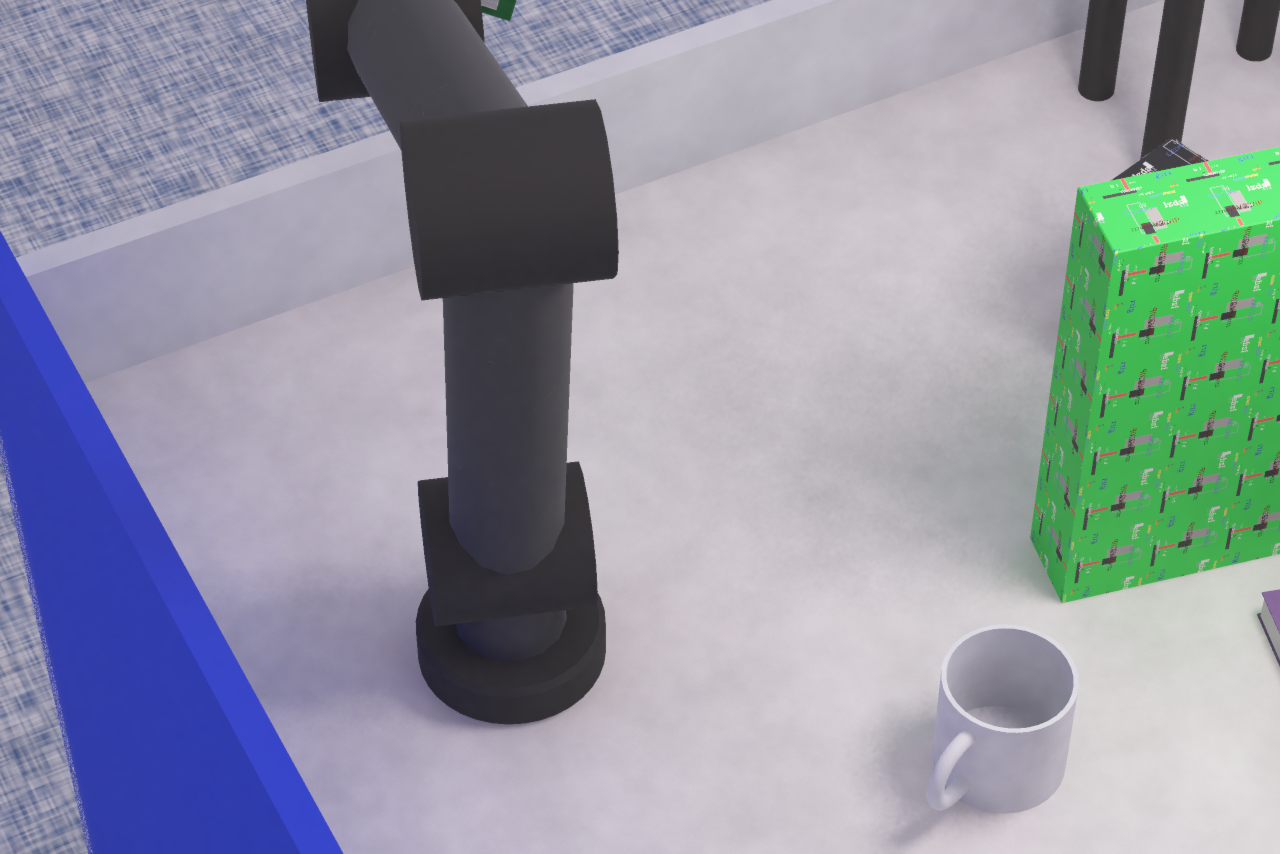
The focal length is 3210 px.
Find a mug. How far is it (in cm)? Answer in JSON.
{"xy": [1002, 696], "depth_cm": 196.2}
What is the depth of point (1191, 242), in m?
1.813
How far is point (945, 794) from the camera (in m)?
1.895
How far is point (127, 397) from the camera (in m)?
2.152
